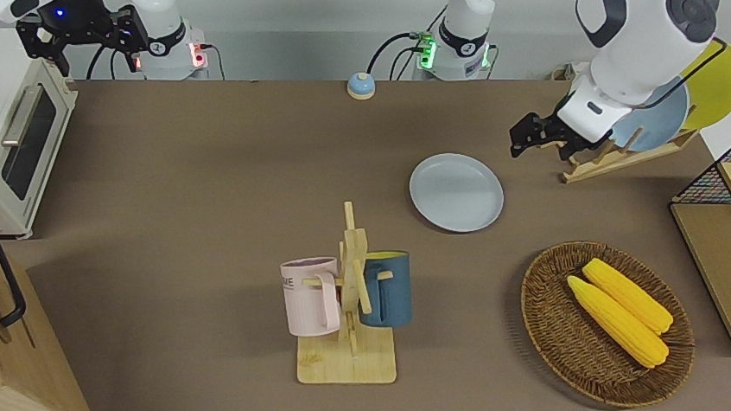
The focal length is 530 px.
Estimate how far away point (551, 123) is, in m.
0.821
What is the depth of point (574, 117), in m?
0.720
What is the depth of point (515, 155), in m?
0.900
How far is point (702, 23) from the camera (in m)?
0.614
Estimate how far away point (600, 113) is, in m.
0.719
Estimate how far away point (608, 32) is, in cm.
68.5
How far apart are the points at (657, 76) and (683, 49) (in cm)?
4.5
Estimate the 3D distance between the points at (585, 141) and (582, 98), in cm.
18.7
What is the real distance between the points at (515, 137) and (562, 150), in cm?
12.3
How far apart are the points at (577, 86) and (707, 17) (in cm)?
16.4
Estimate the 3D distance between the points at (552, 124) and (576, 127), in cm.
9.9
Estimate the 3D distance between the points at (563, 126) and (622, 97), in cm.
10.8
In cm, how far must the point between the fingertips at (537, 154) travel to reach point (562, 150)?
4.5
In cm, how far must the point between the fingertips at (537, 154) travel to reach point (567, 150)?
4.9
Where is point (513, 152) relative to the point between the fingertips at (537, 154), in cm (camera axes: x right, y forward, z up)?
-4.9, -2.3, 0.2
